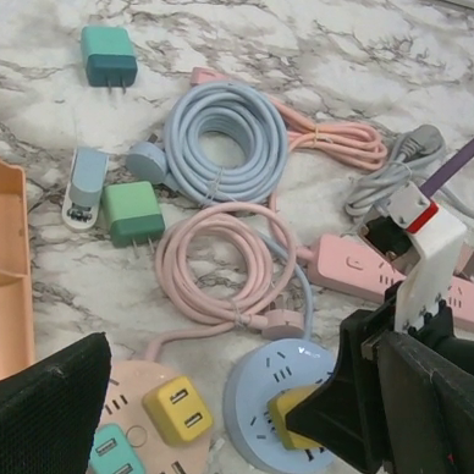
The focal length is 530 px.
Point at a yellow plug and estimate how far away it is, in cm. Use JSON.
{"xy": [172, 404], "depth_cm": 34.0}
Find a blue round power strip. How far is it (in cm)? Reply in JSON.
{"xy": [292, 363], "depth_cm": 43.6}
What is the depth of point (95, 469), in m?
0.31
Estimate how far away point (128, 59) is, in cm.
46.3
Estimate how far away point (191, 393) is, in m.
0.35
